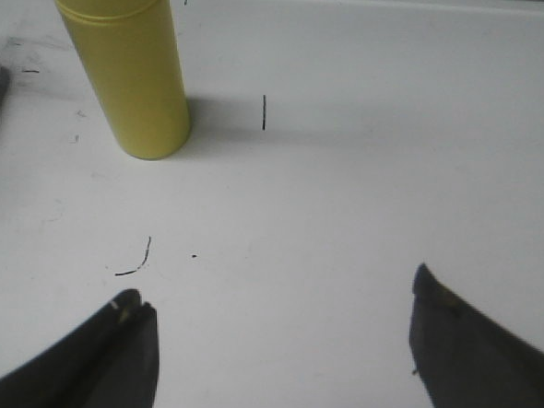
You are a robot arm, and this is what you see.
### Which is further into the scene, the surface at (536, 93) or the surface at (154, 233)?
the surface at (536, 93)

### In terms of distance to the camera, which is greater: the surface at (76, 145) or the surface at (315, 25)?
the surface at (315, 25)

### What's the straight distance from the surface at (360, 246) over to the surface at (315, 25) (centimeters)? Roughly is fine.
24cm

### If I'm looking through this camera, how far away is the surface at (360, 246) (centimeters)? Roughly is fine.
35cm

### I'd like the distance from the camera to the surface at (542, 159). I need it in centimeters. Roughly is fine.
40cm

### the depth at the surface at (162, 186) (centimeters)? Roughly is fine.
36cm

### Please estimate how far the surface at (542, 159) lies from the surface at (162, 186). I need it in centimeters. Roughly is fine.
33cm

